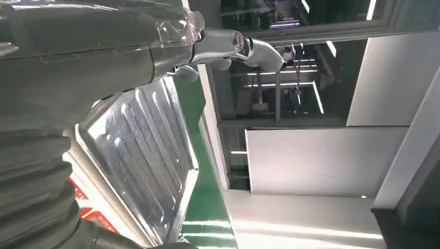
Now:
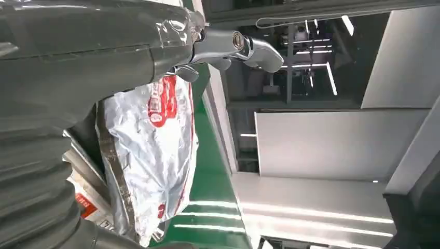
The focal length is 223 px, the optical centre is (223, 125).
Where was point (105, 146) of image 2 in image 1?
moved
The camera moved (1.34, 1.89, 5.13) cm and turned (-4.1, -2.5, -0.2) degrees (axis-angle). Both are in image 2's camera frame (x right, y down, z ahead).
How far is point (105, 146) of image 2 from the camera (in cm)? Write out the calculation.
Match in image 1: it moved, so can't triangulate
Depth by eye ≈ 23.1 cm
